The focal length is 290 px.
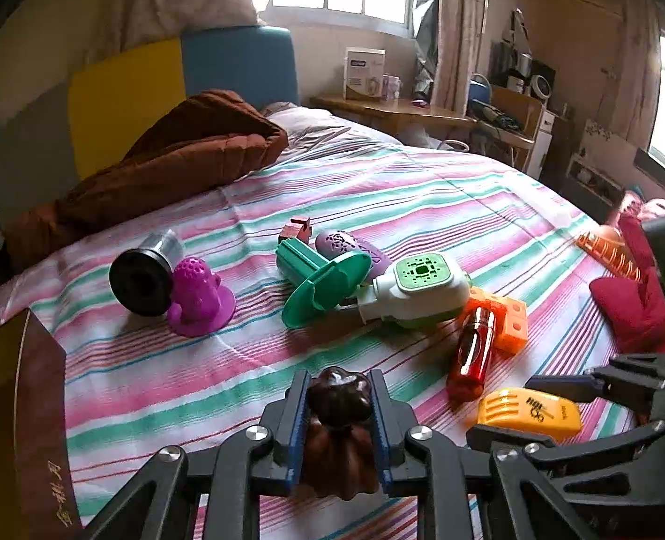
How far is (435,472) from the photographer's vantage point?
5.5 cm

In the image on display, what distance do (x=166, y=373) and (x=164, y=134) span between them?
0.511 m

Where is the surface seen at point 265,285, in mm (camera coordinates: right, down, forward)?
(-55, 13, 232)

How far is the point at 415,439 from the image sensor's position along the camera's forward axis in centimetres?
7.0

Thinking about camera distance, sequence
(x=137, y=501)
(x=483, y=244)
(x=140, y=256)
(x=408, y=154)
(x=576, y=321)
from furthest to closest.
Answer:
(x=408, y=154), (x=483, y=244), (x=576, y=321), (x=140, y=256), (x=137, y=501)

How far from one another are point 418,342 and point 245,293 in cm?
13.9

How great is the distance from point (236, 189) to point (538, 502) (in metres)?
0.413

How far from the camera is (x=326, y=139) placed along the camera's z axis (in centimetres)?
55.5

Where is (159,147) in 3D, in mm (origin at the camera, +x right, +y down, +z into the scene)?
(-339, -252, 458)

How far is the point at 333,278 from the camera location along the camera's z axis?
198mm

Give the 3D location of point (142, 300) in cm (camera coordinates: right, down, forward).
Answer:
(-14.8, 2.0, 18.9)

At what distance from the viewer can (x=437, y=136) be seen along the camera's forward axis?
3.560 feet

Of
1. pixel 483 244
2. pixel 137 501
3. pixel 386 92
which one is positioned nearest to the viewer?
pixel 137 501

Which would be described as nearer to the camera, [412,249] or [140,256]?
[140,256]

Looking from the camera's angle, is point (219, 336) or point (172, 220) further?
point (172, 220)

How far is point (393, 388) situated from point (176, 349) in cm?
15.0

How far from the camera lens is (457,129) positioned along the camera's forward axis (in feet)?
3.555

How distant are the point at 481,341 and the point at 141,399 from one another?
0.739 ft

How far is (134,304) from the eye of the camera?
189 millimetres

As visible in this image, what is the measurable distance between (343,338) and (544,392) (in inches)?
5.79

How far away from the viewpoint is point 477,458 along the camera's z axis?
0.064m

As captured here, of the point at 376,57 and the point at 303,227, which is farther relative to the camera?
the point at 376,57

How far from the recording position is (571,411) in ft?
0.364
